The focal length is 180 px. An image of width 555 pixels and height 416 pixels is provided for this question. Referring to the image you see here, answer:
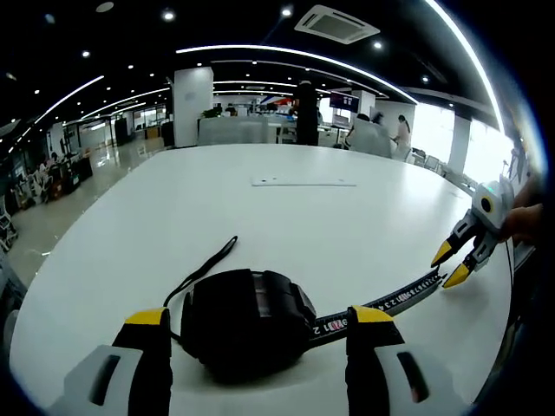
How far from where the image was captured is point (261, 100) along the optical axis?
5.283 metres

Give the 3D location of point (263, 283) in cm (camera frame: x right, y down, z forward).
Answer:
(-0.2, 3.2, 8.8)

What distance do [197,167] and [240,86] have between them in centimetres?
643.6

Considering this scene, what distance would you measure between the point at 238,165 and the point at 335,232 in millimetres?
388

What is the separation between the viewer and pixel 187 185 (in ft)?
1.350

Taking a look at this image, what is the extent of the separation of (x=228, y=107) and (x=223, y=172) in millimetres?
5639

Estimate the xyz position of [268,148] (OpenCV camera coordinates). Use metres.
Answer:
(0.003, -0.329, 0.809)

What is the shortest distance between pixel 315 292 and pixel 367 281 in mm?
72

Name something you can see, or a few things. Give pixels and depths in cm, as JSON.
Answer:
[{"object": "case", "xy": [247, 321], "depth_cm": 7.1}]

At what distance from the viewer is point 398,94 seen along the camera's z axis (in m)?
4.092

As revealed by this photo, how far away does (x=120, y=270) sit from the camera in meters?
0.178

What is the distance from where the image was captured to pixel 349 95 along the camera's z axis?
3082 mm

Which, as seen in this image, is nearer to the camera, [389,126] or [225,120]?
[225,120]

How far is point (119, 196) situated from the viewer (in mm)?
359

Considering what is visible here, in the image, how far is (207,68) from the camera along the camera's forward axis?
3.942 metres

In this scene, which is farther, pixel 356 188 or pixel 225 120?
pixel 225 120

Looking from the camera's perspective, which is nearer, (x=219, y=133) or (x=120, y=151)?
(x=219, y=133)

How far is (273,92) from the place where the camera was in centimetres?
533.8
